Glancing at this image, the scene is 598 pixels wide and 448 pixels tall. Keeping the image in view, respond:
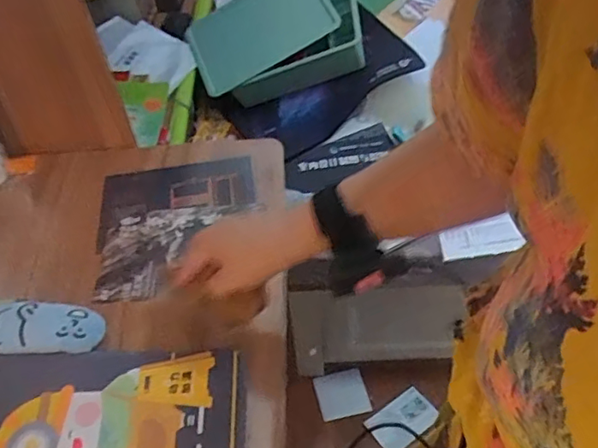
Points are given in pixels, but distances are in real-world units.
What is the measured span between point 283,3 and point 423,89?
440mm

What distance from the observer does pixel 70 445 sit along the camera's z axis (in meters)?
0.515

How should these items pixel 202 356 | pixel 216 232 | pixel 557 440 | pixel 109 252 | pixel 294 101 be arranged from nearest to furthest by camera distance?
pixel 557 440 < pixel 216 232 < pixel 202 356 < pixel 109 252 < pixel 294 101

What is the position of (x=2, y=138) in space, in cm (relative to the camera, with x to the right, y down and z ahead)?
(-43.7, -12.6, 80.8)

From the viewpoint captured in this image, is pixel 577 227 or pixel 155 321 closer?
pixel 577 227

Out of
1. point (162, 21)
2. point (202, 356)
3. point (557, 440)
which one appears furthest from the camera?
point (162, 21)

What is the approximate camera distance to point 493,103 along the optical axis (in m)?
0.287

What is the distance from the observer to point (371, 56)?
1170 mm

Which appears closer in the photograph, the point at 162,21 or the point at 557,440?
the point at 557,440

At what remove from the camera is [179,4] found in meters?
1.639

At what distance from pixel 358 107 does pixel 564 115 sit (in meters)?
0.931

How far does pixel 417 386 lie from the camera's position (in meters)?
1.341

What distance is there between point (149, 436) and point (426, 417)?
2.938ft

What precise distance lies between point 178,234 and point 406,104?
0.629m

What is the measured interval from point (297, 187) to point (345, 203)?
0.609 metres

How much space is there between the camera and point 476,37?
0.861 ft

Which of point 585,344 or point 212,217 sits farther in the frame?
point 212,217

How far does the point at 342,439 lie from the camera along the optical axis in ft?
4.123

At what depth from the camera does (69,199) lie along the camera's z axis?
0.795 metres

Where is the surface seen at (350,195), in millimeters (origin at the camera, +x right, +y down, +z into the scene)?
(41, -23, 457)

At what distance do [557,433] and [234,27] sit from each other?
1.212 meters

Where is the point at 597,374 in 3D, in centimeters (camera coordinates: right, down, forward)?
(12.7, 6.4, 23.6)

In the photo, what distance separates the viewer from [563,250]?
0.247m
